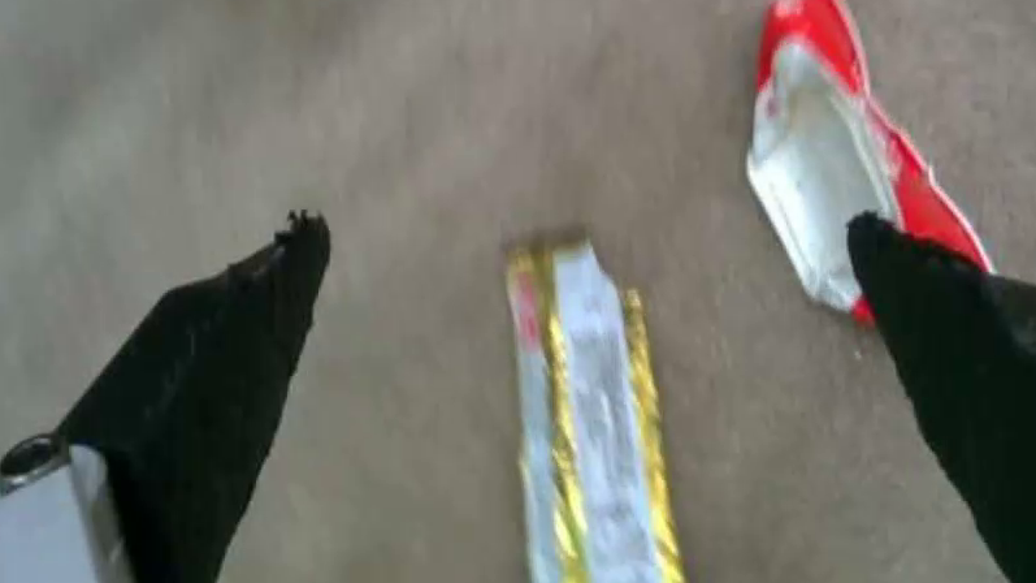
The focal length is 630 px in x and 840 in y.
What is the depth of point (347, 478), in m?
0.35
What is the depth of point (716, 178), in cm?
37.5
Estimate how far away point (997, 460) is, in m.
0.09
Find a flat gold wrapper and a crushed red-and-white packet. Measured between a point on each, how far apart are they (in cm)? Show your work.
Flat gold wrapper: at (595, 448), depth: about 32.5 cm
Crushed red-and-white packet: at (844, 151), depth: about 32.3 cm
Gap in the image plane: about 17.2 cm
Depth gap = 32.5 - 32.3 = 0.2 cm
Total distance = sqrt(gap in the image plane^2 + depth gap^2) = sqrt(17.2^2 + 0.2^2) = 17.2 cm
